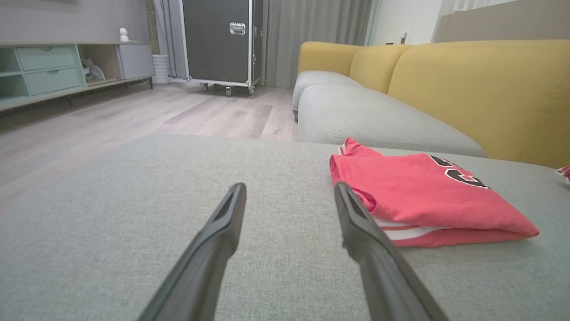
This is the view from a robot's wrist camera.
Looking at this photo, is pixel (42, 156) or pixel (461, 305) farther from where the picture was taken?
Pixel (42, 156).
Which is closer: pixel (352, 266), pixel (169, 40)?
Pixel (352, 266).
how far is pixel (113, 46) from pixel (352, 266) in real life
Approximately 108.7 in.
